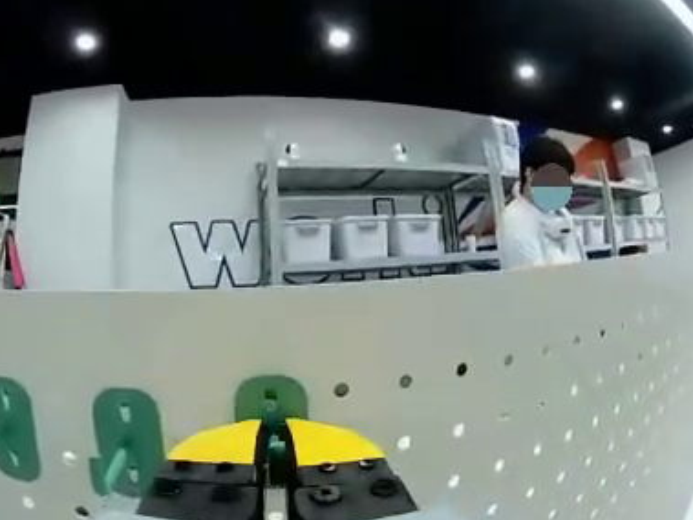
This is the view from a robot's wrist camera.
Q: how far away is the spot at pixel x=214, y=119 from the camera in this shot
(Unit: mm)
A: 2543
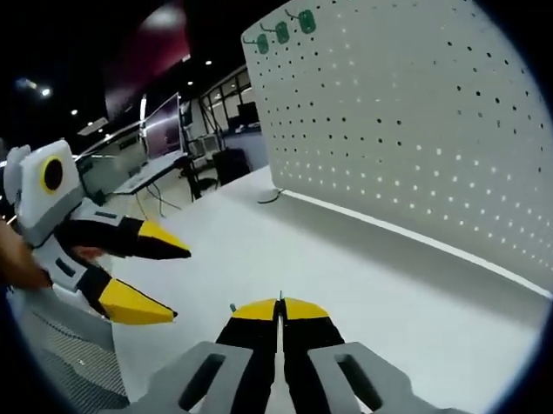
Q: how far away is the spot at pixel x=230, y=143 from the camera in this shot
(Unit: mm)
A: 2564
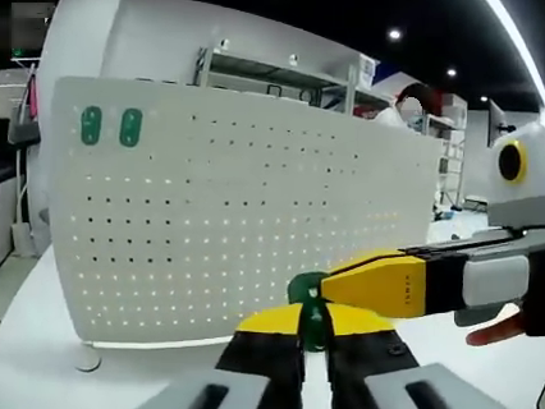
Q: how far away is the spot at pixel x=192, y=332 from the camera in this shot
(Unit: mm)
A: 370
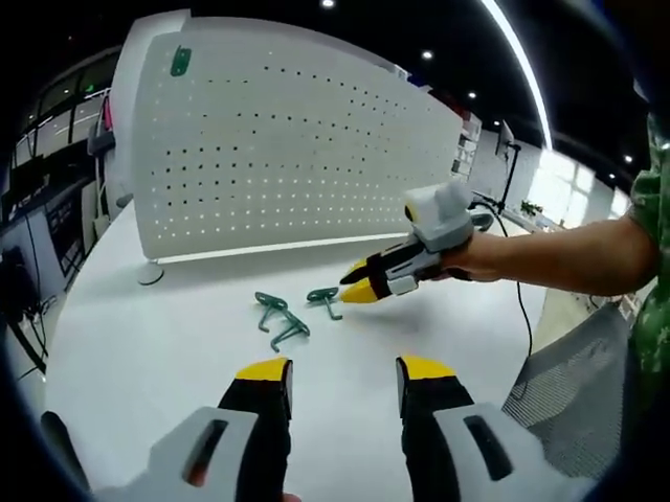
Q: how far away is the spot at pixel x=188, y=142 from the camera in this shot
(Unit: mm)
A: 222
